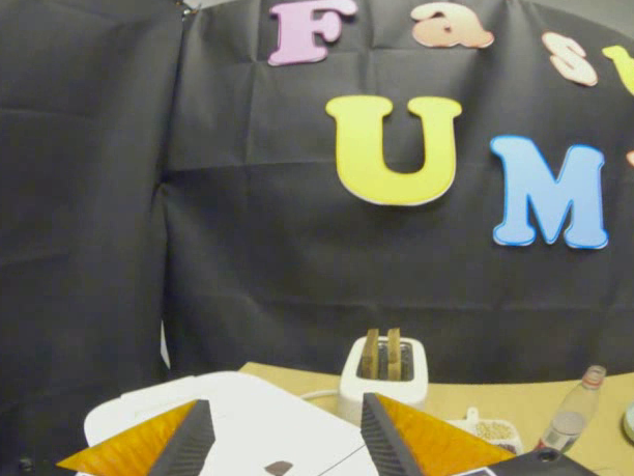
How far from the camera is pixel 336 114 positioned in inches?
33.40

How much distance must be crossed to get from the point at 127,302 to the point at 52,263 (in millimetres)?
281

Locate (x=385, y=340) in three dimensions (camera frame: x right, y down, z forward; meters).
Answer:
(0.131, 0.214, 0.578)

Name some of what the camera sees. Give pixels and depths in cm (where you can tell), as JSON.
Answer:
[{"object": "bottle", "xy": [572, 415]}, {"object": "toaster", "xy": [385, 368], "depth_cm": 50.2}, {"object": "small dark button", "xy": [278, 469]}]

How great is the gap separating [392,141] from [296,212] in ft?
1.08

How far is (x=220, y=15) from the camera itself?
100.2cm

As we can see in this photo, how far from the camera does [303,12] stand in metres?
0.91

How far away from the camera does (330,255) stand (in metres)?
0.84

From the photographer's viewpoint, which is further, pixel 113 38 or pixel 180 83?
pixel 180 83

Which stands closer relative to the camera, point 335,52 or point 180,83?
point 335,52

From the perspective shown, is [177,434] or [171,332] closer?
[177,434]

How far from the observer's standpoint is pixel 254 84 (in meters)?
0.93

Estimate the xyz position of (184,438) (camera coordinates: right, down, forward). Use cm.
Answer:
(-4.8, 8.5, 9.6)

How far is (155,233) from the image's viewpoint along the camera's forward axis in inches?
37.85

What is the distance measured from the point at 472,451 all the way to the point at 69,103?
1040 millimetres

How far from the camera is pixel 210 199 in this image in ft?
3.08

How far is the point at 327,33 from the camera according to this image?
877 mm

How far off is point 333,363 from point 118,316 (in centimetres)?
63.4
